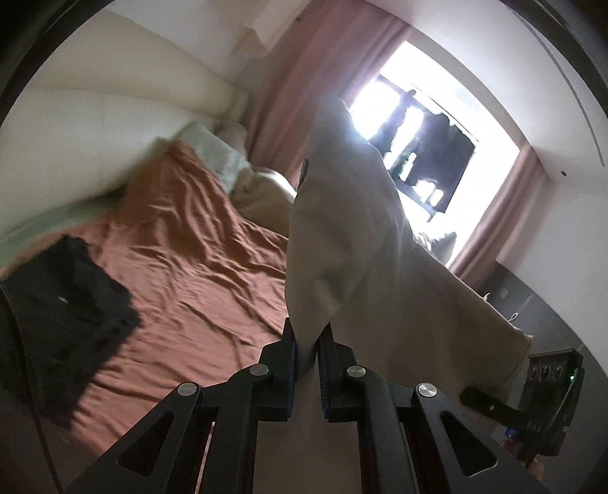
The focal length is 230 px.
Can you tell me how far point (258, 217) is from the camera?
1102 millimetres

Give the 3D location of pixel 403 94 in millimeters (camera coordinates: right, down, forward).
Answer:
(902, -1545, 1573)

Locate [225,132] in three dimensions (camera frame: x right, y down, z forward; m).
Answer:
(-0.489, -0.813, 1.216)

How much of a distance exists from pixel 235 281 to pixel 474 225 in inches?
81.29

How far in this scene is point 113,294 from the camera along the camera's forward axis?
0.336 m

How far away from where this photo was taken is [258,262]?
886mm

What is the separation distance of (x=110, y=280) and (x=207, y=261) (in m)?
0.374

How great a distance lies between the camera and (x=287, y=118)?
136.3cm

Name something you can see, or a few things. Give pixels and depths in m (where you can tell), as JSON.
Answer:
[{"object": "black garment", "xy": [65, 304]}, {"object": "cream headboard", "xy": [114, 114]}, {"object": "large beige garment", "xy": [342, 236]}, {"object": "bright window", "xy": [418, 114]}, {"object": "wrinkled rust-brown sheet", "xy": [198, 251], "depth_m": 0.714}]

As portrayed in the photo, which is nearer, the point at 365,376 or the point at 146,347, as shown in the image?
the point at 365,376

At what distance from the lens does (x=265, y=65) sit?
1.181 meters

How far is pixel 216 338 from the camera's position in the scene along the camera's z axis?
51.5cm

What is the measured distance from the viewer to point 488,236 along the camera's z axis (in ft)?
5.066

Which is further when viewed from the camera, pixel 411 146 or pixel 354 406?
pixel 411 146

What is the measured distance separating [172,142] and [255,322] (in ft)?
2.779

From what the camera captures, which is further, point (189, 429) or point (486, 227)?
point (486, 227)

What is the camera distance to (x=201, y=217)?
0.770 m

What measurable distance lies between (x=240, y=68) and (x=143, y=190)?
1.195 meters
